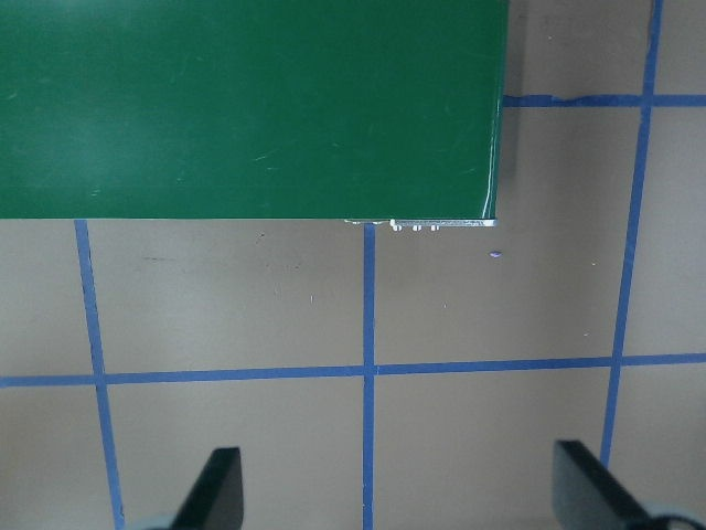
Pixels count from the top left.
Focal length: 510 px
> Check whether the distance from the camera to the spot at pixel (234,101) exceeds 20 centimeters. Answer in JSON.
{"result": true}
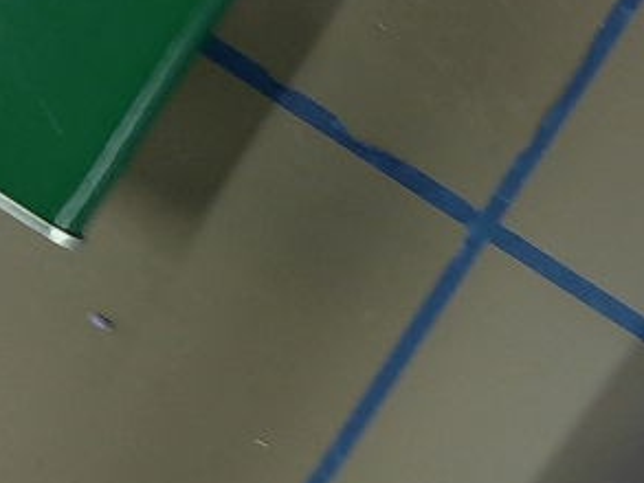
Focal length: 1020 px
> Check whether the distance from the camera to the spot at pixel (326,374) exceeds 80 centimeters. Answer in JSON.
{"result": false}
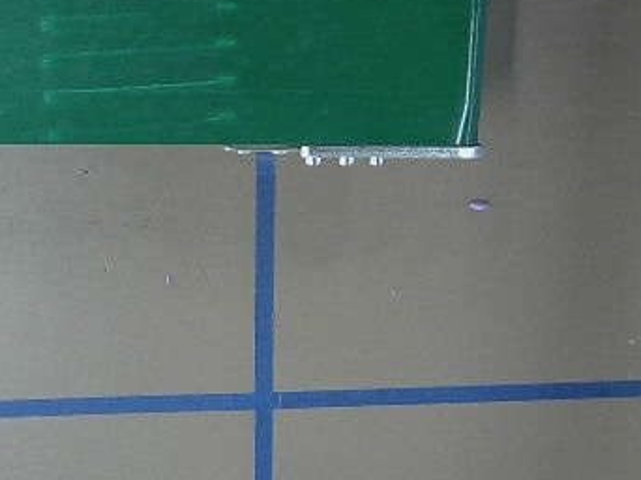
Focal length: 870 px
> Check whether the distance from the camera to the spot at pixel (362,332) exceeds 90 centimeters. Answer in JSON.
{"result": false}
